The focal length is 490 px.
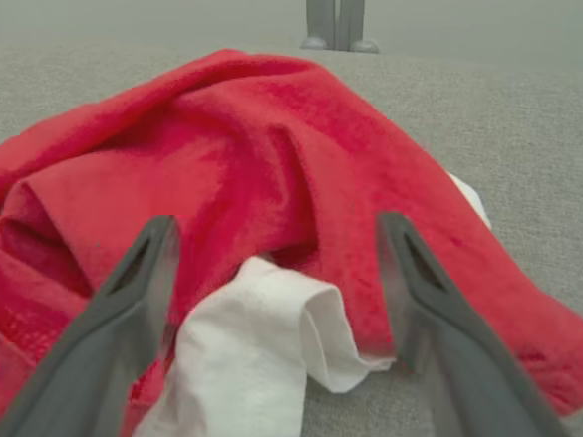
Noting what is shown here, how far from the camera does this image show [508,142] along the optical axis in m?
0.259

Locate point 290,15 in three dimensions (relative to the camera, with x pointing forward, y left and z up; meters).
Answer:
(0.650, 0.001, 0.274)

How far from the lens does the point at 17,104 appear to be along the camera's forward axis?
0.311 meters

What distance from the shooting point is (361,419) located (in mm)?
159

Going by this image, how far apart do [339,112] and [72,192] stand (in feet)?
0.292

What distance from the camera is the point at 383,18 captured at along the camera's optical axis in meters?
0.619

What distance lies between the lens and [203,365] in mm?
141

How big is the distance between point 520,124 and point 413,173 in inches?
5.94

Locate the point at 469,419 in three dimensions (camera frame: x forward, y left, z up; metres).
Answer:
(0.068, -0.023, -0.026)

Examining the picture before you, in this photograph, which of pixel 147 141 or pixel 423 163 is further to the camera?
pixel 147 141

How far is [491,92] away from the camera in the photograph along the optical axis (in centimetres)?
30.5

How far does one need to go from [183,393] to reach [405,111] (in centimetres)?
20.5

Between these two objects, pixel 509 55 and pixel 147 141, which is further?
pixel 509 55

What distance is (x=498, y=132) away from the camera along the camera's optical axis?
0.267 meters

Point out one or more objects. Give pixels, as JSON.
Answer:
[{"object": "garment", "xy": [179, 211]}]

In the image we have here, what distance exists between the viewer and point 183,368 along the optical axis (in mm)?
140

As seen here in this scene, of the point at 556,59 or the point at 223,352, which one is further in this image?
the point at 556,59

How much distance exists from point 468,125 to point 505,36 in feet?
1.296
